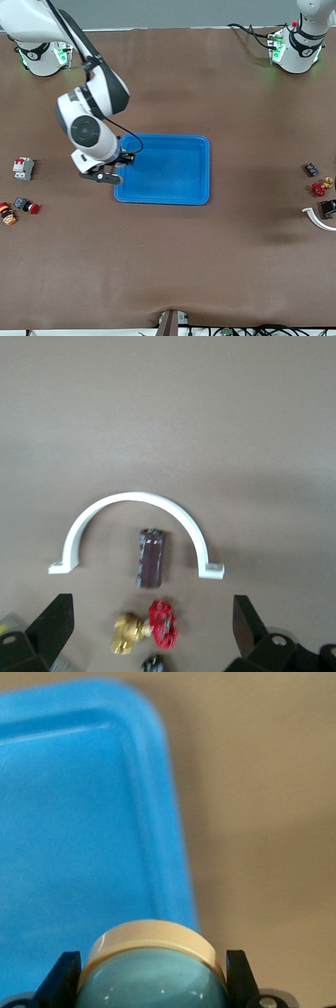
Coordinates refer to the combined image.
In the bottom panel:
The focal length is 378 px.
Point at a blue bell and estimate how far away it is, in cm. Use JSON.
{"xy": [150, 995], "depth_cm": 12.3}
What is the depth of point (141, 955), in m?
0.132
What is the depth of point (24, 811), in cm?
24.4
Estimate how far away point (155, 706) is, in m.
0.228
